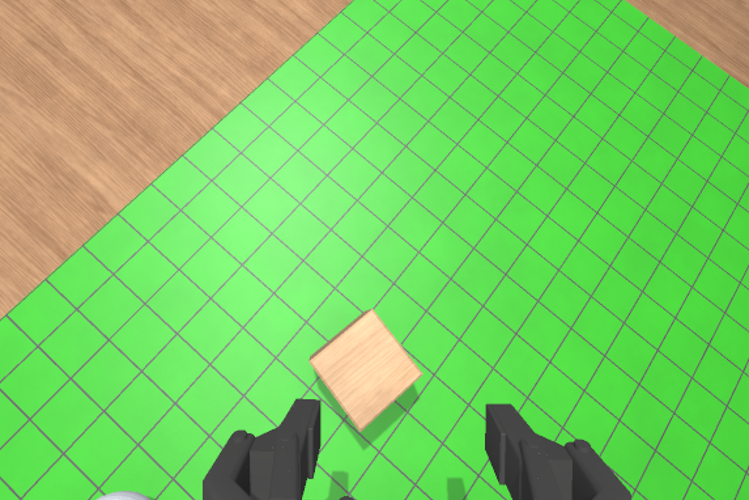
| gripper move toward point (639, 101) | right: 241 millimeters, up: 174 millimeters and forward: 254 millimeters |
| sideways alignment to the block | left: 17 millimeters |
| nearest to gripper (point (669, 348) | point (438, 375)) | point (438, 375) |
